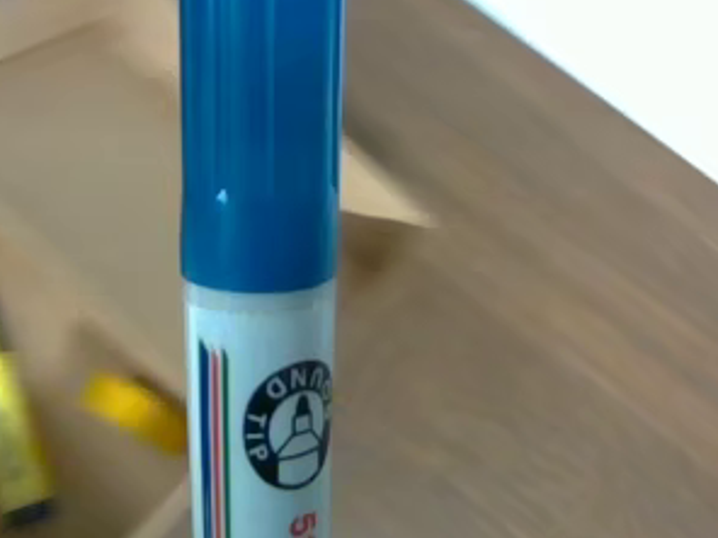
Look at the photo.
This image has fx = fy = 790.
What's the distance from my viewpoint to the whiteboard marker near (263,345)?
The camera is 7.1 cm from the whiteboard marker near (263,345).
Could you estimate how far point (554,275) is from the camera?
Looks like 46.1 cm.
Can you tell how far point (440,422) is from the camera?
42.7 cm or so.
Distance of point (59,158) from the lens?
I'd estimate 33.7 cm.
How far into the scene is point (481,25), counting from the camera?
It's 48.6 cm away.
